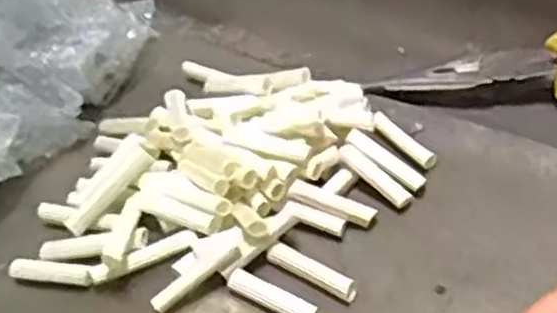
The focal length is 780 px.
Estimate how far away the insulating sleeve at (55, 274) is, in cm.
31.2
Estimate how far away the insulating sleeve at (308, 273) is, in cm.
29.7
